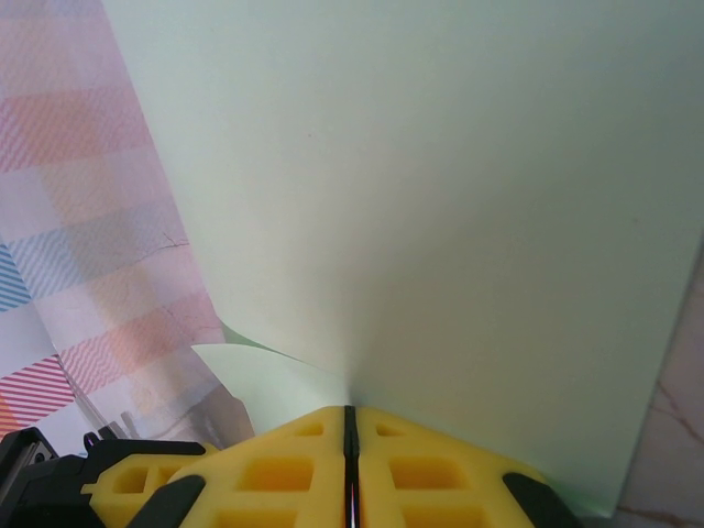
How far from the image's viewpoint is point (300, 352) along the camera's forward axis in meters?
0.099

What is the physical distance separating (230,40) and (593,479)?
0.088 meters

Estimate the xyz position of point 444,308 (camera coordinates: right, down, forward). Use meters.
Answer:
(0.014, 0.006, 0.063)

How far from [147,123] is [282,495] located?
0.312 ft

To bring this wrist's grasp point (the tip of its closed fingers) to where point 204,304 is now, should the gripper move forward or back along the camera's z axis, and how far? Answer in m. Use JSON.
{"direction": "forward", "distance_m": 0.040}

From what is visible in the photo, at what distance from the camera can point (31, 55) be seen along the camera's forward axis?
164mm

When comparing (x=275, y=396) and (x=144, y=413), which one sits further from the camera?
(x=144, y=413)

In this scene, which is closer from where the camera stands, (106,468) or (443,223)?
(443,223)

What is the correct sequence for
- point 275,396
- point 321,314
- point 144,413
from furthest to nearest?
point 144,413
point 275,396
point 321,314

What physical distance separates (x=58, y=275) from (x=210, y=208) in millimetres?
285

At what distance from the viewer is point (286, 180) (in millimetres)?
78

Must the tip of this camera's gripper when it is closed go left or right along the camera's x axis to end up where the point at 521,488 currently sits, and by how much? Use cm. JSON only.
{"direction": "right", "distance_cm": 2.2}

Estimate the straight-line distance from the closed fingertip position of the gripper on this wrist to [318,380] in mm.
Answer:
13

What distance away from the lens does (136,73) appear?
10.4cm

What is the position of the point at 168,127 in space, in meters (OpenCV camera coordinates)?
(-0.043, -0.033, 0.103)

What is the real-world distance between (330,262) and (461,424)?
0.035 meters

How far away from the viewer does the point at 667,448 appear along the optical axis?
4.9 centimetres

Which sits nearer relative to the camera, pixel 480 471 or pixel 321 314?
pixel 480 471

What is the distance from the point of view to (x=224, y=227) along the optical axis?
0.102m

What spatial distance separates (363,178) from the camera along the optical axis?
65 mm

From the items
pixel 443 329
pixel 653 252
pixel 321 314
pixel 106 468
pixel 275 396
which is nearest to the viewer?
pixel 653 252

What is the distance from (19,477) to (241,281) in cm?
11.1

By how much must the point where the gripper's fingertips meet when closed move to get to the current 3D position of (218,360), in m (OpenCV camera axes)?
(-0.044, -0.004, 0.050)

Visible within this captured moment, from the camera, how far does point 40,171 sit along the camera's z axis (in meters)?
0.231

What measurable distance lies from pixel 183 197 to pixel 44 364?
2.202 ft

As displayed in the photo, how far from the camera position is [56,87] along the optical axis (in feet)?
0.514

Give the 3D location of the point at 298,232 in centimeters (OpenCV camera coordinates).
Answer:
(-0.9, -0.6, 8.2)
